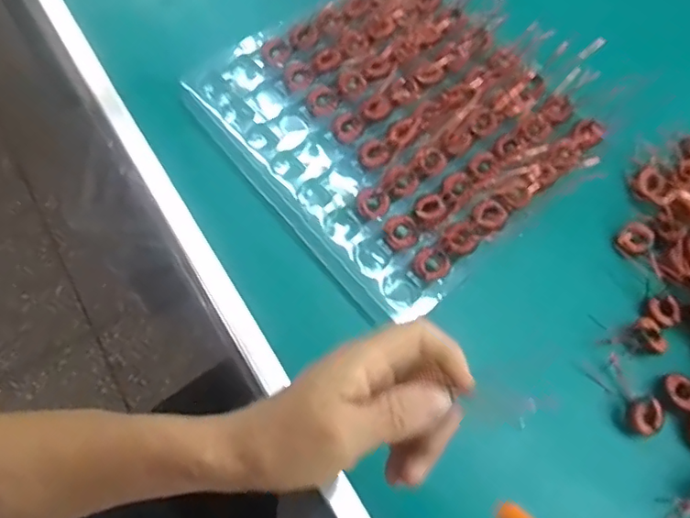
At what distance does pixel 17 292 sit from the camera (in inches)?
42.08

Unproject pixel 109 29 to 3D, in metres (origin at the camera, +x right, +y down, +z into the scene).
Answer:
(-0.223, -0.217, 0.494)

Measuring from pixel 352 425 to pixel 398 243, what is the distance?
0.623 ft

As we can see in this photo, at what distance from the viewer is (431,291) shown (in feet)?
1.400

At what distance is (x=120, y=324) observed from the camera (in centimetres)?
108.0

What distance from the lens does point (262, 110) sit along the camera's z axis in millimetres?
467

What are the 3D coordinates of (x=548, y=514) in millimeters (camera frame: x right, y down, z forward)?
(143, 179, 416)

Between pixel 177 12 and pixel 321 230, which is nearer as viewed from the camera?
pixel 321 230

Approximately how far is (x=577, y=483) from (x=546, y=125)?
291 millimetres

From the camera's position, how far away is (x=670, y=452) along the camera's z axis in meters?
0.415

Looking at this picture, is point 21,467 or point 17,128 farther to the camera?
point 17,128

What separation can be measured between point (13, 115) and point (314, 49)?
1.015 m

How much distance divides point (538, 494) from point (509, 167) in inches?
9.98

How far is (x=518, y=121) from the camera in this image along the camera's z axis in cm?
49.6

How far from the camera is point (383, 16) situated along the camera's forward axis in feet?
1.689

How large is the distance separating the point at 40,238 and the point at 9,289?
0.121m

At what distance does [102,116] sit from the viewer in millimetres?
447

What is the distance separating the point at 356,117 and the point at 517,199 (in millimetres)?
150

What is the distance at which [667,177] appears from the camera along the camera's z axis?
49.9 cm

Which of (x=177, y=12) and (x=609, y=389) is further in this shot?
(x=177, y=12)

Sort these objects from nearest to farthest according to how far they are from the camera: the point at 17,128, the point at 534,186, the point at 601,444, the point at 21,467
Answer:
1. the point at 21,467
2. the point at 601,444
3. the point at 534,186
4. the point at 17,128

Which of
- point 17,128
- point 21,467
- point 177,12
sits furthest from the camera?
point 17,128

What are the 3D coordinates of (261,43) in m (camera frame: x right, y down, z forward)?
(-0.077, -0.199, 0.492)
